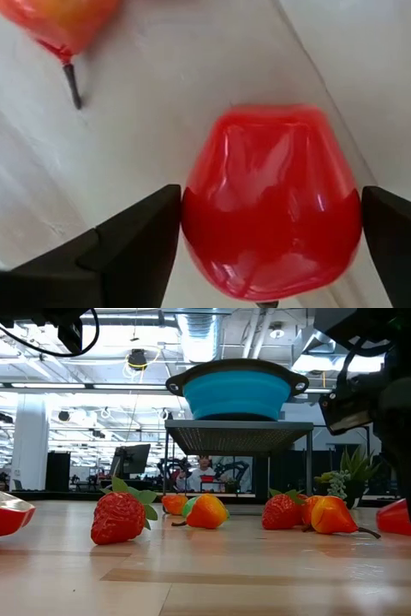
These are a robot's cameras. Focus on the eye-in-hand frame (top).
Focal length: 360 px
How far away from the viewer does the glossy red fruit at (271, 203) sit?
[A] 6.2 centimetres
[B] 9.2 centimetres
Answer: [B]
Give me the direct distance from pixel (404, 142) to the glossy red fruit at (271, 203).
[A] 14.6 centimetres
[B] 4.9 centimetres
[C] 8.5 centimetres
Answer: [B]
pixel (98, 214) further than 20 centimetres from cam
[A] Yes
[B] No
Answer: [B]
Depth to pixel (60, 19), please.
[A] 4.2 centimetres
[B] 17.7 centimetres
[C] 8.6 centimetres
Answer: [C]
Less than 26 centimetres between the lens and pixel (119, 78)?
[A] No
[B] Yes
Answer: [B]
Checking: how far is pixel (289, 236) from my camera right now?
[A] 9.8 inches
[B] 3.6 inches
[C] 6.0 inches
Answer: [B]
